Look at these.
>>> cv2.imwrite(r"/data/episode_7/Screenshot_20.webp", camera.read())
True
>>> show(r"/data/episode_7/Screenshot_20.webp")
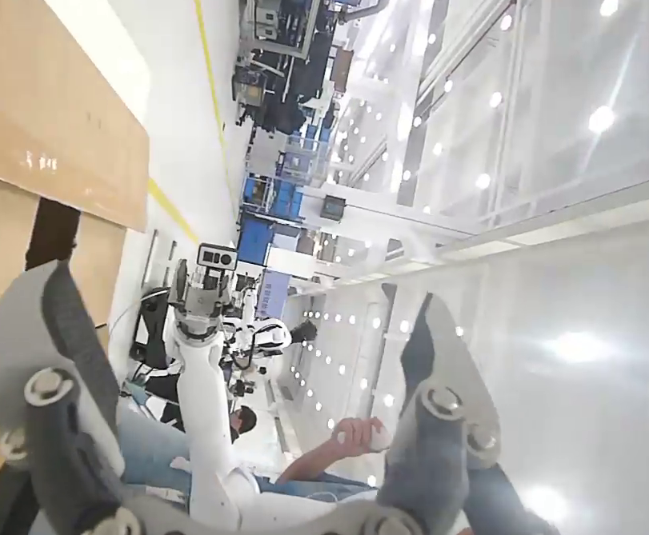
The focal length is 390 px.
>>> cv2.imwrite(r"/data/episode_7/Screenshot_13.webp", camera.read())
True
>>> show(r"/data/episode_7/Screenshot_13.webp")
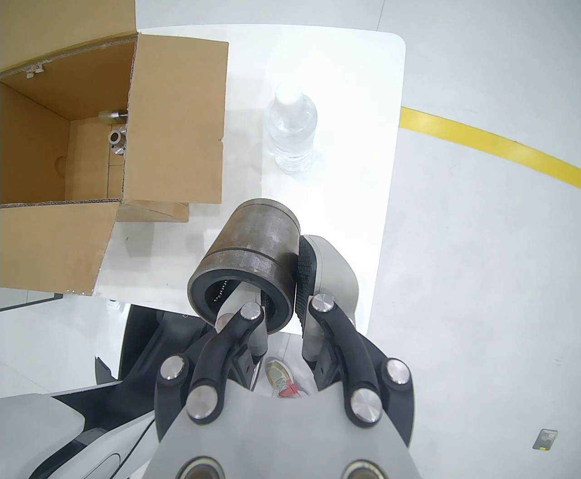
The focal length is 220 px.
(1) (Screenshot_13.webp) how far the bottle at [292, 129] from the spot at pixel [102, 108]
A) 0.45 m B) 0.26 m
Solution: A) 0.45 m
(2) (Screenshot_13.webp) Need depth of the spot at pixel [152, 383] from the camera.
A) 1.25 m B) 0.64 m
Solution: B) 0.64 m
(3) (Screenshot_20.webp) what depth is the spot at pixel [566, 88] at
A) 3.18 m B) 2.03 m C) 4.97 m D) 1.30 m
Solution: C) 4.97 m
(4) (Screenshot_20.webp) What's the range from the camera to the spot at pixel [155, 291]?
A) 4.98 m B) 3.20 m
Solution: B) 3.20 m
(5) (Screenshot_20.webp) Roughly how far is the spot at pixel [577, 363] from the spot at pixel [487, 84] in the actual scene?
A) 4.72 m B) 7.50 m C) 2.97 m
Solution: A) 4.72 m
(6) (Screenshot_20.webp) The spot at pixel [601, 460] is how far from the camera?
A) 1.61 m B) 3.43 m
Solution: B) 3.43 m
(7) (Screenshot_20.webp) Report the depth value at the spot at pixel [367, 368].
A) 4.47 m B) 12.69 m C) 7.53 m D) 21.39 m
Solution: C) 7.53 m
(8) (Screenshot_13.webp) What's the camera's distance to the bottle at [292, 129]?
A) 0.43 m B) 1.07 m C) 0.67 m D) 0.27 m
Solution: D) 0.27 m
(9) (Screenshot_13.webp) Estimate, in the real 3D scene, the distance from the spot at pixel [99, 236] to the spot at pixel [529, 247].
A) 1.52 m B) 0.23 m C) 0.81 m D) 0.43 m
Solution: A) 1.52 m
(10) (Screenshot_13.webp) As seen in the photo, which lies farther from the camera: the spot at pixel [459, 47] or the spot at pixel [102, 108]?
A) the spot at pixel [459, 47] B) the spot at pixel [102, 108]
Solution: A) the spot at pixel [459, 47]
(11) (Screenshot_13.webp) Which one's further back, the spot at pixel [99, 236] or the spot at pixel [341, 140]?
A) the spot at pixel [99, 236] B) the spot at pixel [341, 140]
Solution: B) the spot at pixel [341, 140]
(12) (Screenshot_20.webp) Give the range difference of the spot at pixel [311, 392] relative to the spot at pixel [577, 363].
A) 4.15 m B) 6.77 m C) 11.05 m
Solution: A) 4.15 m
